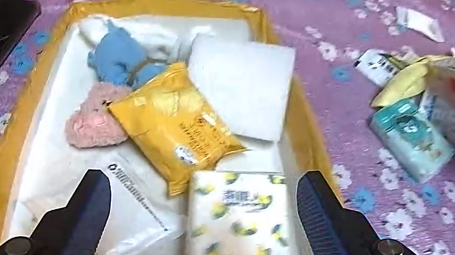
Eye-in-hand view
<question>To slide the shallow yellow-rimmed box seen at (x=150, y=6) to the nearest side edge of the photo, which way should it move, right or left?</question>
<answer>left</answer>
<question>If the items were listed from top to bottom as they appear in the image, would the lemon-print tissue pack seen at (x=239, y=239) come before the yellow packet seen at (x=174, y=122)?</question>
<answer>no</answer>
